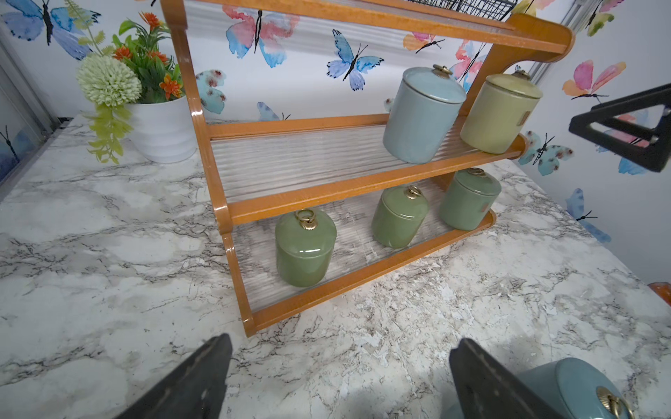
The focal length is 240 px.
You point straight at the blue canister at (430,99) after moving 100 mm to the right and 76 mm up.
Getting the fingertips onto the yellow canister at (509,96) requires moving 232 mm to the right, 76 mm up and 290 mm forward.
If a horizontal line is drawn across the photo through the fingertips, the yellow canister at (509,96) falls above it.
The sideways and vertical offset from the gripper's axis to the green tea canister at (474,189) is 224 mm to the right and 55 mm down.
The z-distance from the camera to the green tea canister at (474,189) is 390 mm.
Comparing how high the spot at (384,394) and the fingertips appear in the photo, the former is lower.
